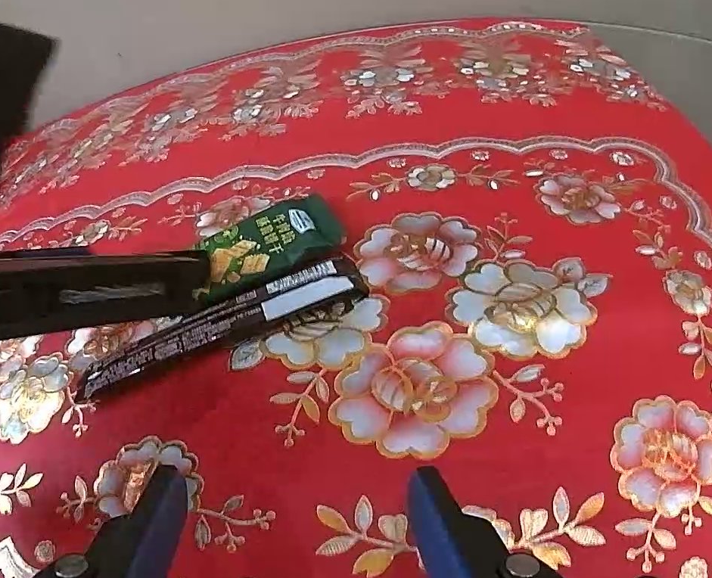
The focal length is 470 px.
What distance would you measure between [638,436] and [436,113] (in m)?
0.254

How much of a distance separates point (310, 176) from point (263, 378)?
147mm

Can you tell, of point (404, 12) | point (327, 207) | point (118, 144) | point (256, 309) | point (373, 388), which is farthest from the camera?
point (404, 12)

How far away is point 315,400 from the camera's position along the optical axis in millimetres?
177

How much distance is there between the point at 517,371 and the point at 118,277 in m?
0.146

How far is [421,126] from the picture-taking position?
1.012 ft

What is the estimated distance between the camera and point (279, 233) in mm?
235

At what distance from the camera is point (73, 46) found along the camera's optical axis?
1.634 feet

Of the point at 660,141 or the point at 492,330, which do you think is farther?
the point at 660,141

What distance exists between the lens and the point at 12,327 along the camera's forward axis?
0.100 m

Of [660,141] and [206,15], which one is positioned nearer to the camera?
[660,141]

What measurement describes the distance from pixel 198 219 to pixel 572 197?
22.1 centimetres

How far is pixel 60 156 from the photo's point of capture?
44.0 cm

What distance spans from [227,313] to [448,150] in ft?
0.560

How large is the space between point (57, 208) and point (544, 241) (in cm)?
37.5

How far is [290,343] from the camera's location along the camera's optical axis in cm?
19.8

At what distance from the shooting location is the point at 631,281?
0.189 meters

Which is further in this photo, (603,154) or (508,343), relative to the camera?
(603,154)

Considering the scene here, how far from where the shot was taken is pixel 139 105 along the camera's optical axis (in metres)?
0.480

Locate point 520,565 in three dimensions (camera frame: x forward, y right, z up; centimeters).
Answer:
(7.2, 3.3, -5.0)

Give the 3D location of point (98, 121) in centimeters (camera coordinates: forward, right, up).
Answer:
(48.8, -30.7, 21.9)

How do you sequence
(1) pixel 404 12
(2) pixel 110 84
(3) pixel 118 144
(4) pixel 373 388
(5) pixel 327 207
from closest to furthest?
(4) pixel 373 388 < (5) pixel 327 207 < (3) pixel 118 144 < (1) pixel 404 12 < (2) pixel 110 84

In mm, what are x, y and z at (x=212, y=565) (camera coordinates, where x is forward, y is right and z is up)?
(135, -48, -95)
